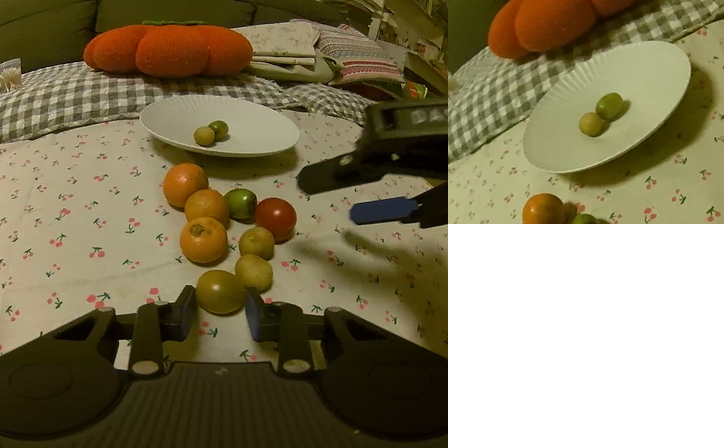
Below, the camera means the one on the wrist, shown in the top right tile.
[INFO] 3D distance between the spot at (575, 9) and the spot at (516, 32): 0.10 m.
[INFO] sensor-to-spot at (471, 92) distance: 0.56 m.
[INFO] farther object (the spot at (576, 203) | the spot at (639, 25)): The spot at (639, 25).
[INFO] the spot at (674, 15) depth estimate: 0.41 m.
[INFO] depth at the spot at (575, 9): 0.42 m.
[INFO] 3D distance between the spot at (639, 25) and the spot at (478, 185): 0.34 m.
